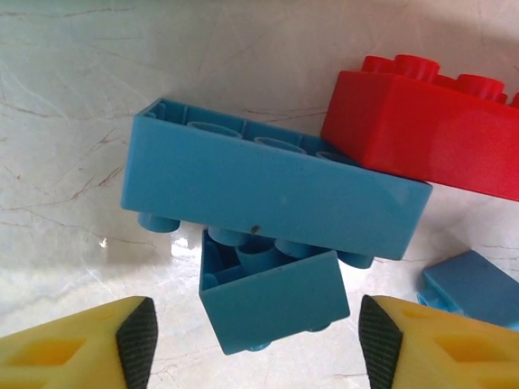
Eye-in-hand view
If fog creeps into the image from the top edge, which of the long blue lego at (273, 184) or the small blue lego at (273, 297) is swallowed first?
The long blue lego.
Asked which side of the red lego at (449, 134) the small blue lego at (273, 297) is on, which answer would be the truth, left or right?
Left.
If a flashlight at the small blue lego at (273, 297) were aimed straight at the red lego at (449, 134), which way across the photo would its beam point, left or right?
Right.
